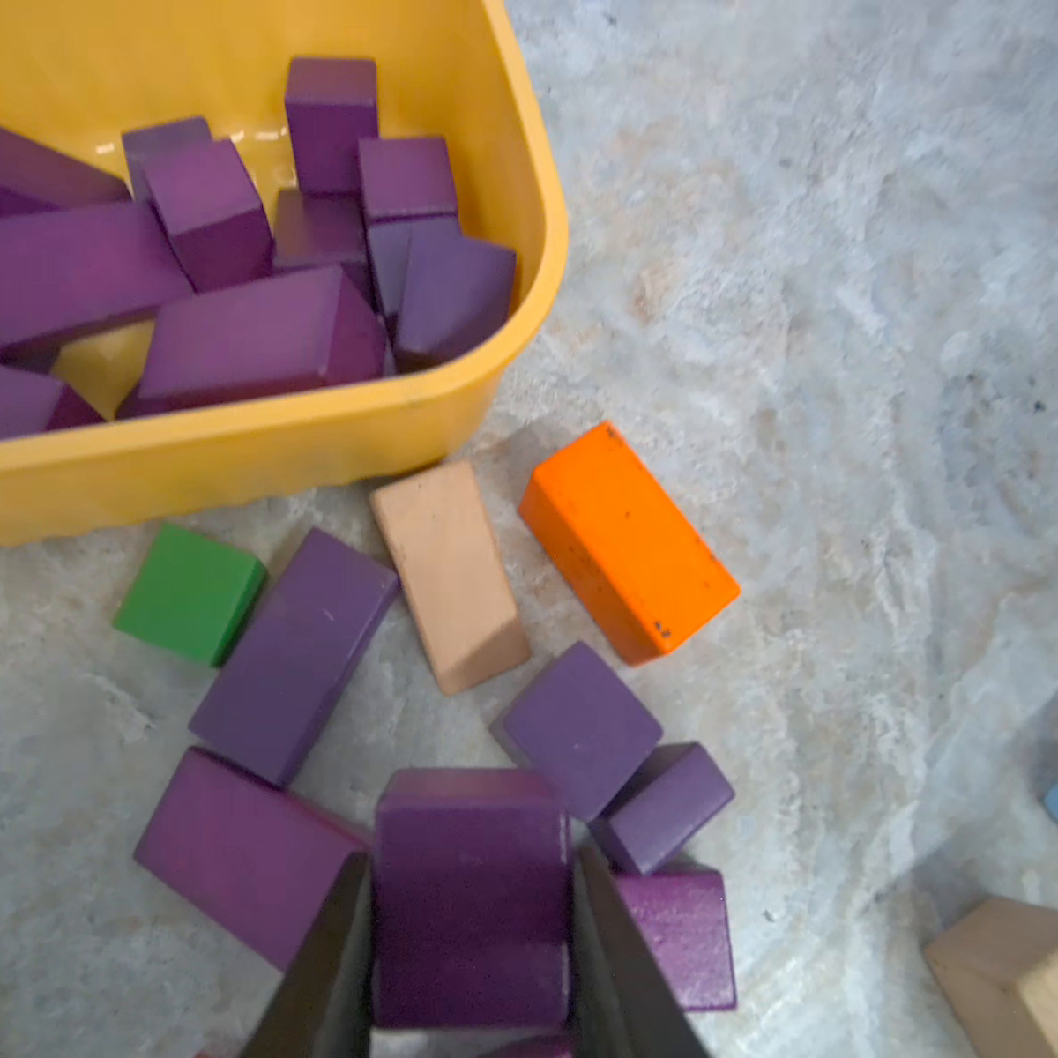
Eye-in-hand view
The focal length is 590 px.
To grab the green cube at x=189, y=597 from the side while staying clear of the orange block at x=630, y=540, approach from its right or left side, camera's view? -> left
Which would be the incorrect pick if the instruction was 'take the one on the right in this view', the tan bar or the orange block at x=630, y=540? -> the tan bar
If the picture were mirrored top-to-bottom, would the tan bar then sit nearer the top edge than the purple brick at x=472, y=914? -> no
To tow the tan bar farther from the green cube at x=189, y=597, which way should the robot drag it, left or right? -> right
Would the tan bar need a longer hook than the purple brick at x=472, y=914 to pull it in to the camera? -> yes
If the tan bar and the purple brick at x=472, y=914 swapped places, would the tan bar end up farther from the camera than it is now? -> no
